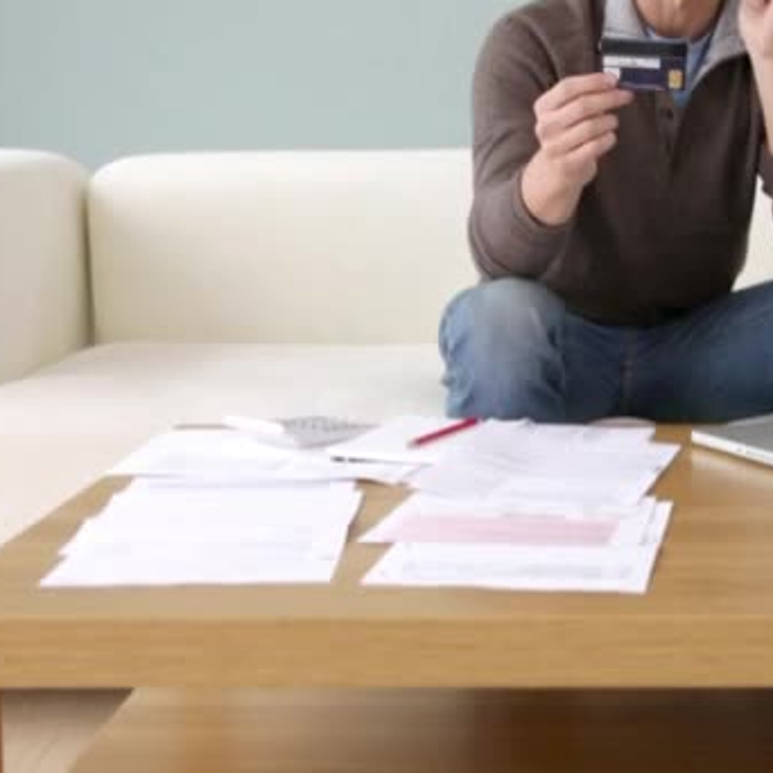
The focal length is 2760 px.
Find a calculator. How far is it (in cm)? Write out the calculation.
Location: (299, 430)
Endpoints: (224, 426), (374, 428)
Size in pixels = √((374 - 224)² + (428 - 426)²) = 150 px
True size ≈ 14.9 cm
Depth = focal length · true size / size in pixels = 2760 · 14.9 / 150 = 274.2 cm
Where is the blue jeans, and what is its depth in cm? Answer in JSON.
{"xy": [663, 358], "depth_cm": 328.3}
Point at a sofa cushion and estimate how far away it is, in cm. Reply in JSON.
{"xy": [414, 240], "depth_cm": 386.4}
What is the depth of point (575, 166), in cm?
294.2
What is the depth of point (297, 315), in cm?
387.9
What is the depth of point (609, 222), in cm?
333.1
